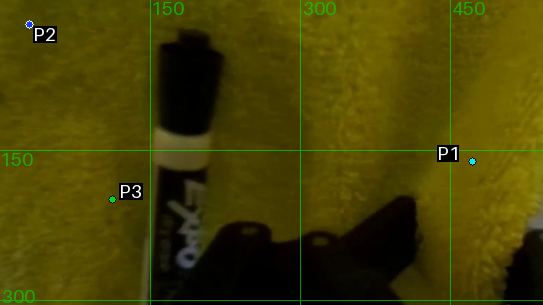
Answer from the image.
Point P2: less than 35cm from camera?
Yep

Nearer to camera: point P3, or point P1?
Point P1

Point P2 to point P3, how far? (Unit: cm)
5.5cm

